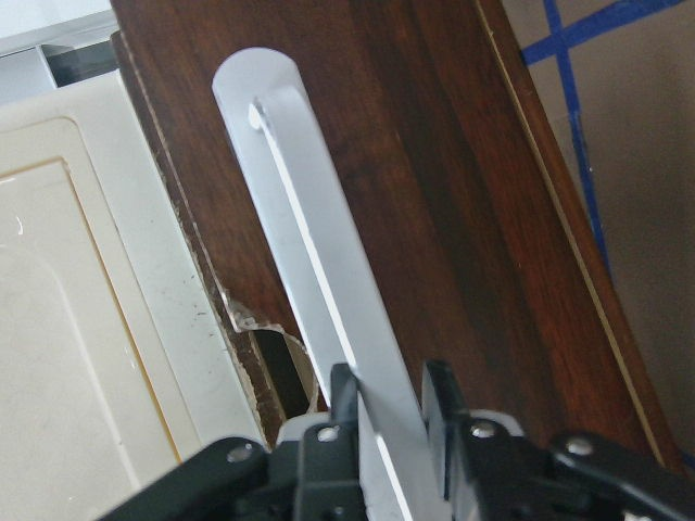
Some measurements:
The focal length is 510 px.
Straight-line distance, the spot at (611, 354) to the point seen at (468, 217)? Measure in cm. Roughly is fine. Number only. 11
I want to know how far the spot at (556, 271) is from the spot at (180, 149). Measure in cm. Roughly is fine. Number only. 21
What's the depth to the point seen at (468, 217)? Measure in cm. Roughly is fine. Number only. 28
Could you estimate how far the spot at (180, 149) is from the camera? Measure in cm. Roughly is fine. Number only. 25
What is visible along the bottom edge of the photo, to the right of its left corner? The black jaws of a gripper.
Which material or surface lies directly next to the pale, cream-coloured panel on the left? A dark brown wood-grain surface.
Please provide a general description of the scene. A black gripper reaches in from the bottom of the view towards a long, silvery-white bar with a rounded end, which lies over a dark brown wood-grain surface. A glossy cream-coloured panel is on the left, and the wooden surface has a rough-edged hole near it. On the right is a brownish-grey surface marked with strips of blue tape.
